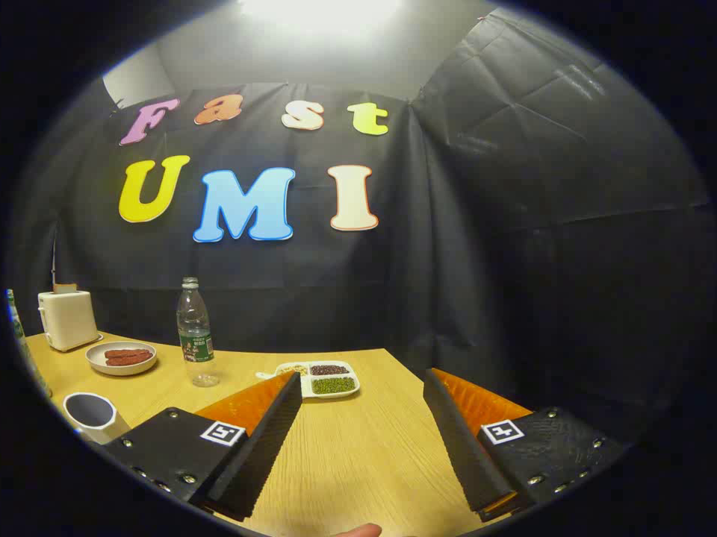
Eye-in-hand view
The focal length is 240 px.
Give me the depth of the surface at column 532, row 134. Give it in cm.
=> 42.0
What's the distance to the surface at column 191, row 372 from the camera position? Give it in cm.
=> 30.6
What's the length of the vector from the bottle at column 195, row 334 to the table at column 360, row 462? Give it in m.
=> 0.341
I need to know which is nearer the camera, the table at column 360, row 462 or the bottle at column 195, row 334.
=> table
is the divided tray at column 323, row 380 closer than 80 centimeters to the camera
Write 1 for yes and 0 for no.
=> 1
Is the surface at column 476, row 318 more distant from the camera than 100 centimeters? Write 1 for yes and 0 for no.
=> 0
